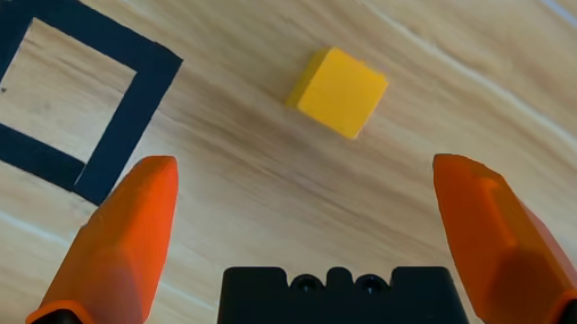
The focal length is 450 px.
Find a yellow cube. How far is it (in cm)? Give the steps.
Pixel: (339, 91)
Edge pixels: (320, 121), (357, 60)
Span in the image = √((357 − 320)² + (121 − 60)²) = 71 px
Physical span ≈ 3.9 cm
Distance from the camera = focal length × physical span ÷ span in the image = 450 × 3.9 ÷ 71 = 24.7 cm
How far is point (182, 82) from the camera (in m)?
0.27
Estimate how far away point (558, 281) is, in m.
0.09
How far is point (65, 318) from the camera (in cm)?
8.3
